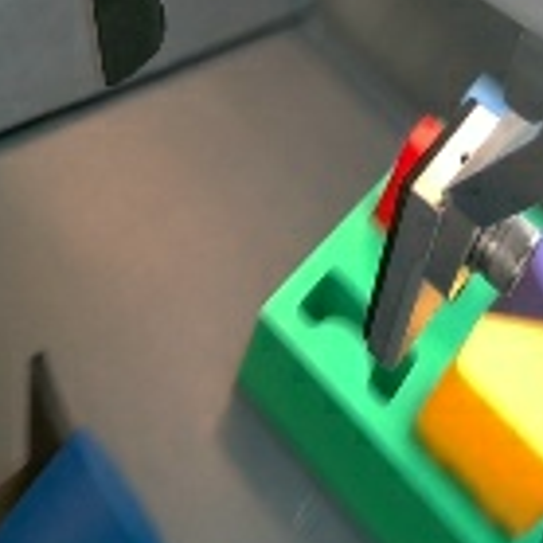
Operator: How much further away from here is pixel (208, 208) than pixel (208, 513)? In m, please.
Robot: About 0.116 meters.
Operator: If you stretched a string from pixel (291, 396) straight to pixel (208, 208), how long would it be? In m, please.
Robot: About 0.137 meters.
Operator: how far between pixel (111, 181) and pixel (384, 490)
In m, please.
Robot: About 0.233 meters.
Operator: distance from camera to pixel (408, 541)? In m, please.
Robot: About 0.321 meters.
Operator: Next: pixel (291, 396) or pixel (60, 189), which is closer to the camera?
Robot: Pixel (291, 396).
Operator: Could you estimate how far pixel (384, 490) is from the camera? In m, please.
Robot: About 0.319 meters.
